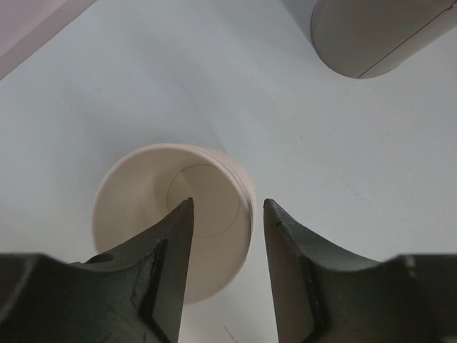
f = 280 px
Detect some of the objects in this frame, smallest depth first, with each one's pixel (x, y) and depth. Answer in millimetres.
- white cup: [143, 186], 192 mm
- gray cylindrical container: [355, 38], 216 mm

